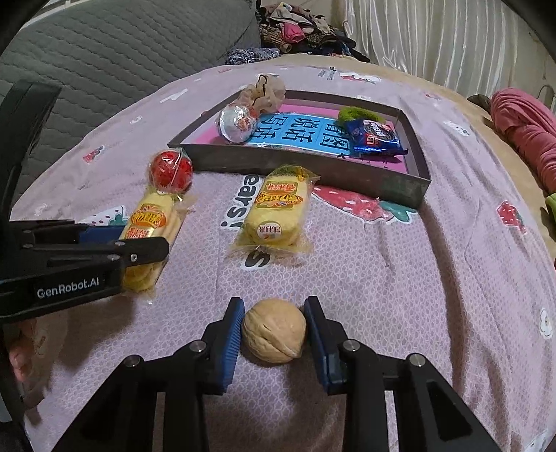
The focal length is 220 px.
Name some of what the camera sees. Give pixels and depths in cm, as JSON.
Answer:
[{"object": "walnut", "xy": [273, 329], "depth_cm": 9.3}]

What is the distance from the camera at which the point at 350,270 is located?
0.143 metres

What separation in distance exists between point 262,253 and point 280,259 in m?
0.014

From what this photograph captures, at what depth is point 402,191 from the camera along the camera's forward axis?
7.60 inches

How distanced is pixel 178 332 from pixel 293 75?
66.6 centimetres

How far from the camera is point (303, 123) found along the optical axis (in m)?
0.315

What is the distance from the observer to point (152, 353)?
105 millimetres

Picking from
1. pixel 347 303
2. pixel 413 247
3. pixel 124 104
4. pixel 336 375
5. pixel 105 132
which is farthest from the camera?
pixel 124 104

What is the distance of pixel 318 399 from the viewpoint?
0.088m

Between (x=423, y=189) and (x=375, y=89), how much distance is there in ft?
1.409

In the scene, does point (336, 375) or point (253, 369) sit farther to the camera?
point (253, 369)

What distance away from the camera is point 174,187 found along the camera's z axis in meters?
0.205

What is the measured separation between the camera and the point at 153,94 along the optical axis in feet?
1.769

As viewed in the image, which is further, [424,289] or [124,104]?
[124,104]

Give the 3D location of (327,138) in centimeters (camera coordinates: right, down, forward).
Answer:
(6.6, -12.0, 28.3)

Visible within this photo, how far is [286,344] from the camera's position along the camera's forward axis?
0.296 ft

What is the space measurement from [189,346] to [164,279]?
0.090 m

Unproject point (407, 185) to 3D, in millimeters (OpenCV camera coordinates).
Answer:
(124, -41, 187)
